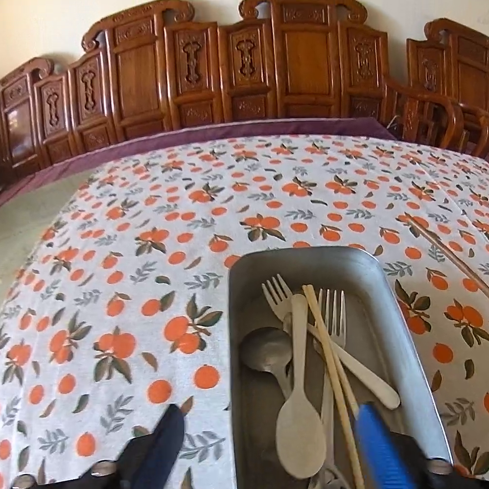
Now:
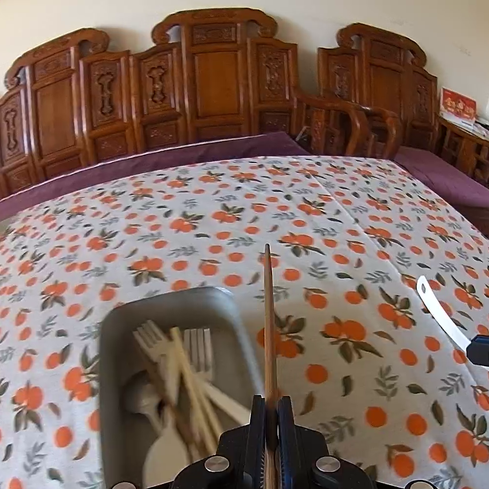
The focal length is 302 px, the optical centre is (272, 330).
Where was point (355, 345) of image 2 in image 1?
[474, 331]
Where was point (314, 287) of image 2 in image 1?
[434, 268]
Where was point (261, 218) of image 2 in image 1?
[376, 195]
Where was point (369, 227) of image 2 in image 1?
[476, 220]
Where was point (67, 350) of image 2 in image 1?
[169, 298]
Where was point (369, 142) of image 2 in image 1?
[461, 139]
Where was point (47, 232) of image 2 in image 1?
[139, 182]
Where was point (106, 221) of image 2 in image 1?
[208, 177]
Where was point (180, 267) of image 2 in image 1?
[299, 229]
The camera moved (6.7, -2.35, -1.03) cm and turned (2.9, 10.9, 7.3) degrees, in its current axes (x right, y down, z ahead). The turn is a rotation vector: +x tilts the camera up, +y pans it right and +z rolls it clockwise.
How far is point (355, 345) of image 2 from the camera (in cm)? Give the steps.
Same point in image 1: (474, 331)
Lens distortion: too large to triangulate
Depth by eye ≈ 29.6 cm
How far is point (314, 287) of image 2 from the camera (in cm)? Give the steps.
Same point in image 1: (434, 268)
Lens distortion: too large to triangulate
Depth by eye ≈ 34.7 cm
